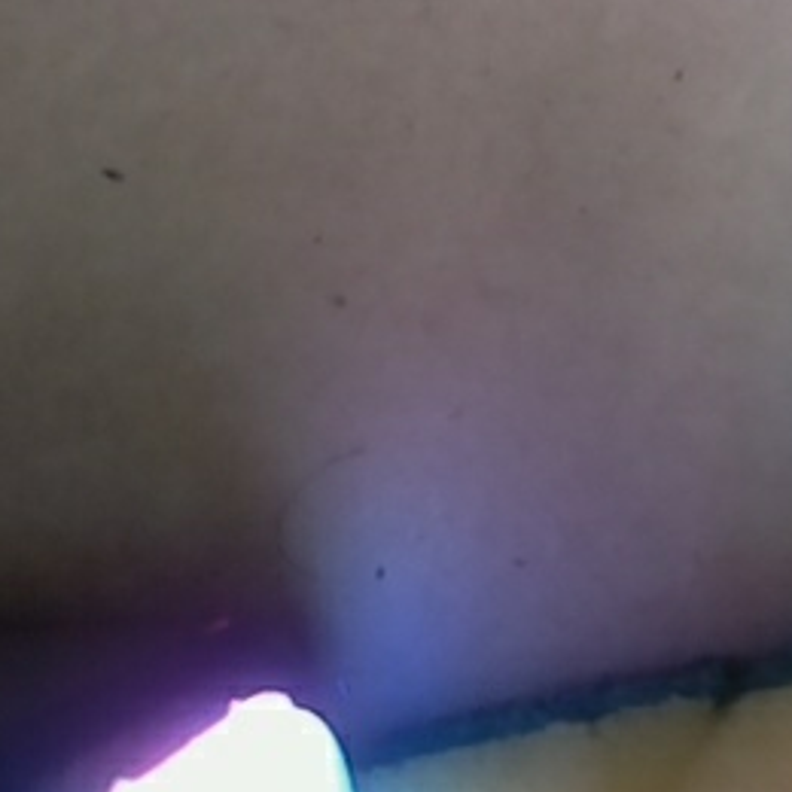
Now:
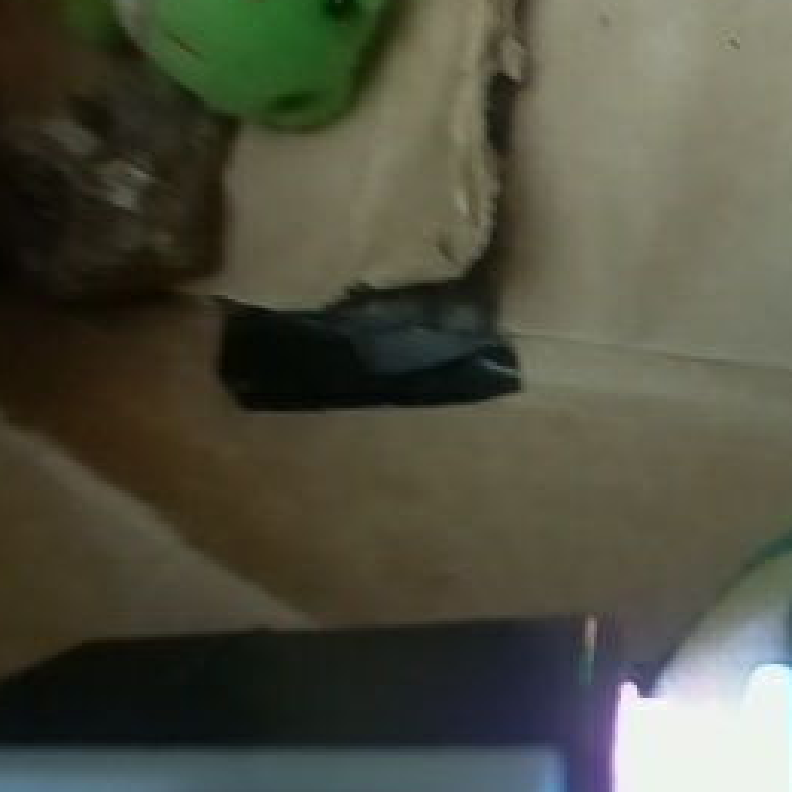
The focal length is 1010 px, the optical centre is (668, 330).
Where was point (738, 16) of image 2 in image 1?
[125, 104]
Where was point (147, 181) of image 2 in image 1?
out of view
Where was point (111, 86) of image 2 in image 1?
out of view
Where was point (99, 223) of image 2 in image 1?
out of view
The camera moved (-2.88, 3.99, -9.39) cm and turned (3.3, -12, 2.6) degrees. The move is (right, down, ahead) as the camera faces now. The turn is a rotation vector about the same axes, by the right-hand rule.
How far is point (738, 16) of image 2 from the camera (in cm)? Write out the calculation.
Same point in image 1: (125, 104)
Lens distortion: too large to triangulate
Estimated depth ≈ 15.3 cm
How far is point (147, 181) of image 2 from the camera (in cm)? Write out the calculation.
Same point in image 1: out of view, so can't triangulate
Estimated depth ≈ 14.3 cm
